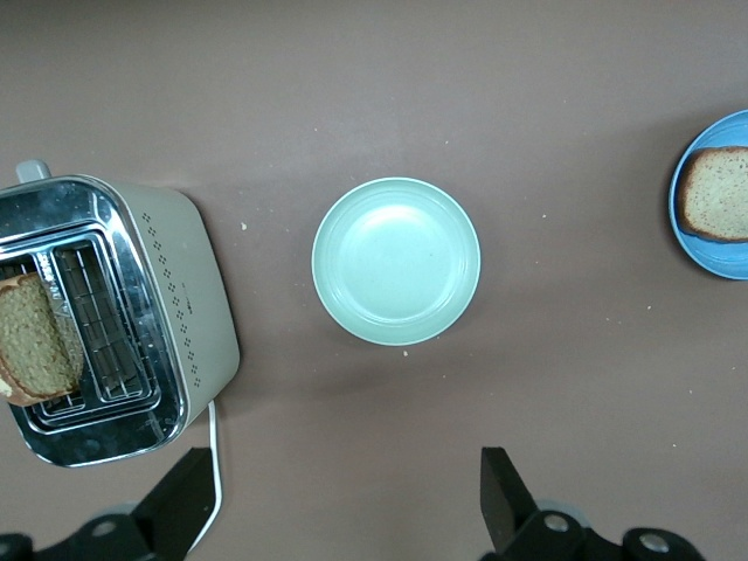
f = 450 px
### Of right or left, which half of the picture contains the toaster?
left

### Swinging the camera right or left: which one points it more at the toaster?
left

